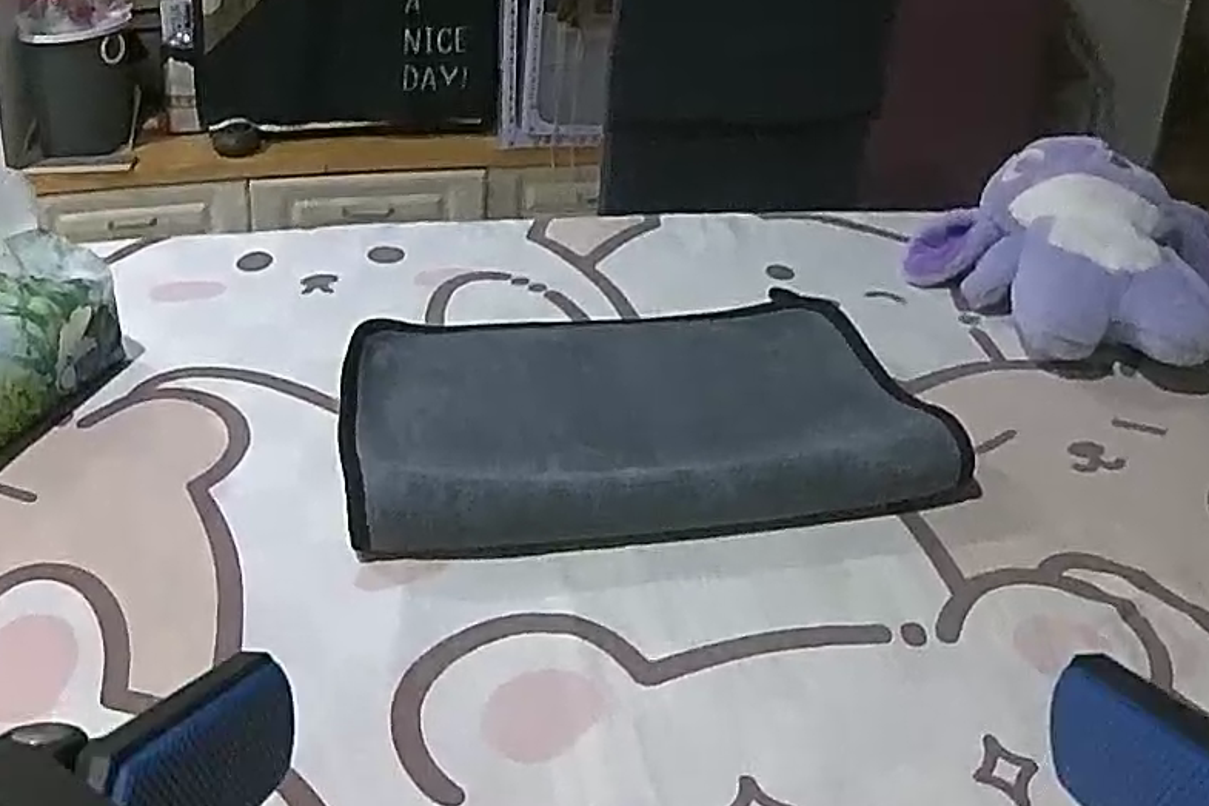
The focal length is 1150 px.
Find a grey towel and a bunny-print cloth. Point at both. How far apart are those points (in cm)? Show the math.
Grey towel: pixel (629, 427), depth ≈ 59.0 cm
Bunny-print cloth: pixel (675, 658), depth ≈ 47.0 cm
Difference in the image plane ≈ 9.6 cm
Depth difference = 59.0 - 47.0 = 12.0 cm
Total distance = √(difference in the image plane² + depth difference²) = √(9.6² + 12.0²) = 15.4 cm
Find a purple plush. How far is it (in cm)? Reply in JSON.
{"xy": [1083, 265], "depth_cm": 69.4}
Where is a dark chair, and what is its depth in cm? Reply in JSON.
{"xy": [752, 73], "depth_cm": 144.7}
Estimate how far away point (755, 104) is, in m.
1.473
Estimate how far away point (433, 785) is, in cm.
40.2
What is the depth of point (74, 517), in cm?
50.1
